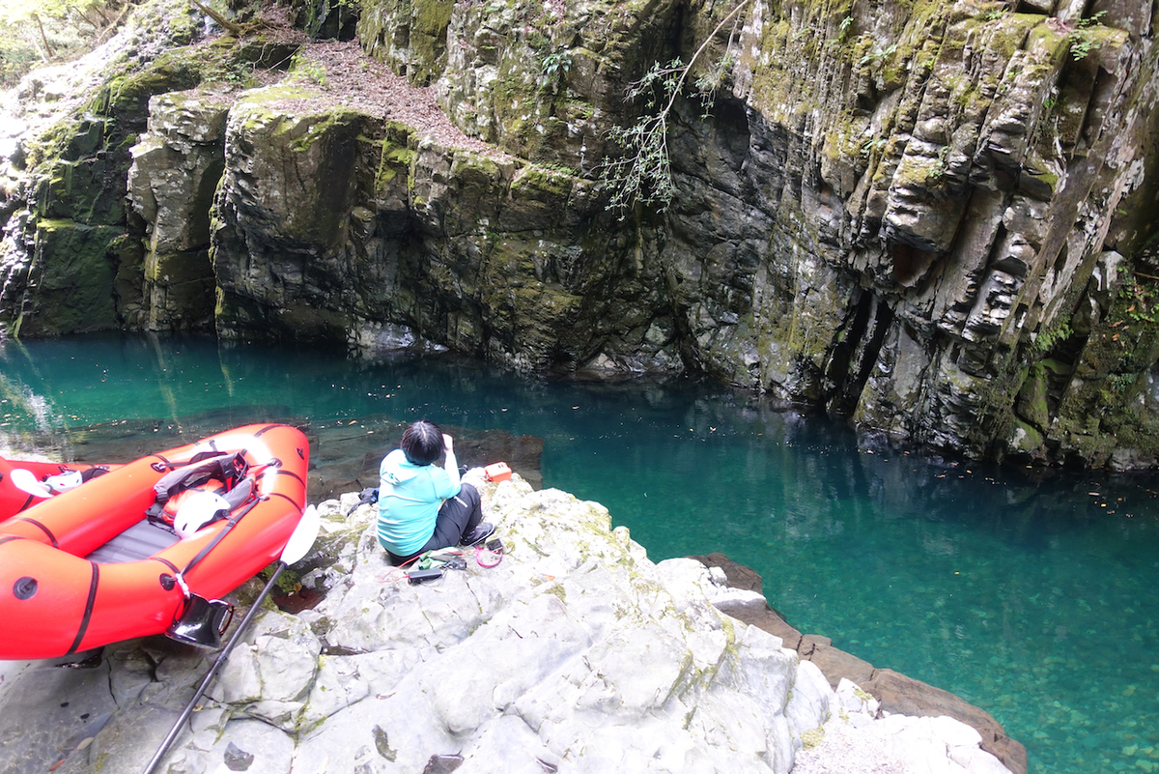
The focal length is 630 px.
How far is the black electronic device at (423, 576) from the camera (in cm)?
416.8
